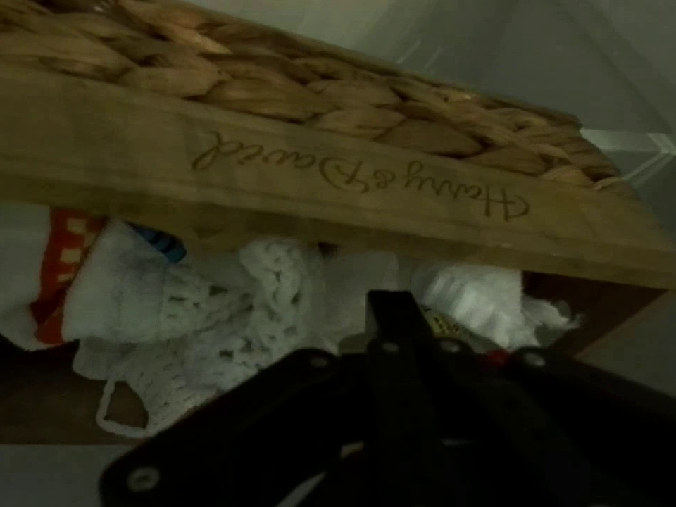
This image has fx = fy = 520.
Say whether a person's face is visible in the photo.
No, no face is visible.
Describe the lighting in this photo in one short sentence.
The scene is dim and underexposed, with the gripper almost entirely in shadow.
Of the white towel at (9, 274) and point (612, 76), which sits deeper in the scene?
point (612, 76)
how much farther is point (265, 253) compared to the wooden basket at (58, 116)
4.3 cm
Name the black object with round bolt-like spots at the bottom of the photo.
The robot's gripper
